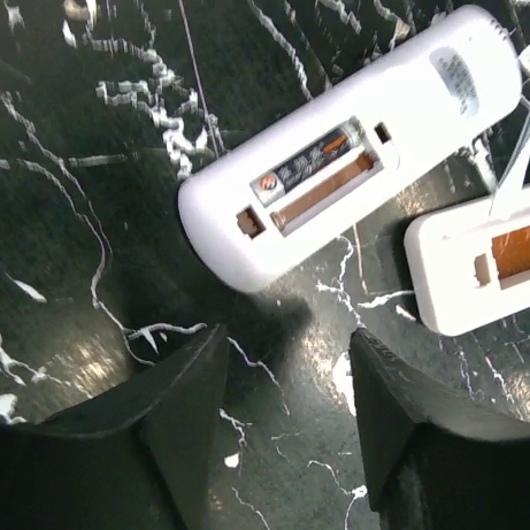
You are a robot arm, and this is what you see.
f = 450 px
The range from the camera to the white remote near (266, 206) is 147 millimetres.
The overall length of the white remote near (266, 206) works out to 139 millimetres.
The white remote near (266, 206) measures 43 millimetres across.
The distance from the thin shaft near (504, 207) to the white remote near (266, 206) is 94 millimetres.
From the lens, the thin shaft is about 172 millimetres away.
